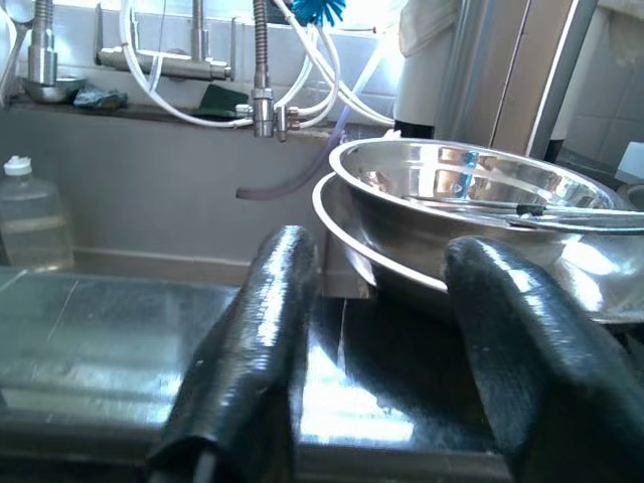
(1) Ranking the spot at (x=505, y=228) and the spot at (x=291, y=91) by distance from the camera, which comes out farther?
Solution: the spot at (x=291, y=91)
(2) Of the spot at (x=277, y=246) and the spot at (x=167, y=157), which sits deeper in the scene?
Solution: the spot at (x=167, y=157)
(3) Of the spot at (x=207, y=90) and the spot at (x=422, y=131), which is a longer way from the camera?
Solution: the spot at (x=207, y=90)
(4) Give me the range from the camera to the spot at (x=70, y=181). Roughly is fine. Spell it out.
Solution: twenty-three inches
